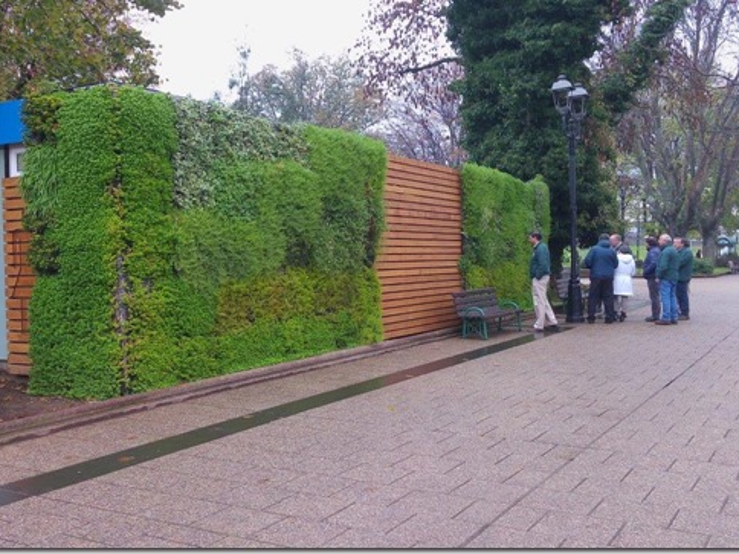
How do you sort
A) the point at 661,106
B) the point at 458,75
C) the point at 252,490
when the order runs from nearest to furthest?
1. the point at 252,490
2. the point at 458,75
3. the point at 661,106

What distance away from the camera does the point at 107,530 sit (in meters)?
4.61

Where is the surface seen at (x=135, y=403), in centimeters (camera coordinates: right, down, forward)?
(-237, 128, 822)

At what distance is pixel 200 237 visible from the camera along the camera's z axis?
30.0 ft

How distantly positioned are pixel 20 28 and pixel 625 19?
50.2 ft

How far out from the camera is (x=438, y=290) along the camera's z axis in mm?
14787

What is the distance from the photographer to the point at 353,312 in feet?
40.0

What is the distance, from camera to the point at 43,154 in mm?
8289

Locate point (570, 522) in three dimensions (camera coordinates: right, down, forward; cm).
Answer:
(115, 140, 473)

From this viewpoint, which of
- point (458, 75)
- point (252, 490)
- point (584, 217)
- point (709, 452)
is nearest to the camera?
point (252, 490)

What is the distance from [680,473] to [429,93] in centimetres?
2207

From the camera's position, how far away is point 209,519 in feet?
15.8

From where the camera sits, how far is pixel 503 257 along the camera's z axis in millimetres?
17169

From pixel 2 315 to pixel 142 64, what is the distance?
9106 millimetres

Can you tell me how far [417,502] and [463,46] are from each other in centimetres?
1693

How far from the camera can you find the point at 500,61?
19.4m

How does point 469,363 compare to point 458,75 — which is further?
point 458,75

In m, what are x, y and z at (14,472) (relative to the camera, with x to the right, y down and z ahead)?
(-2.58, 1.42, 5.87)

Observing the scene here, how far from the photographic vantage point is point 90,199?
814 centimetres

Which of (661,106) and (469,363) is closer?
(469,363)

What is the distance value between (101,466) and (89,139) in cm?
356

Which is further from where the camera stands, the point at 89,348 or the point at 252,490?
the point at 89,348

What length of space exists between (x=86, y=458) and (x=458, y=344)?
324 inches
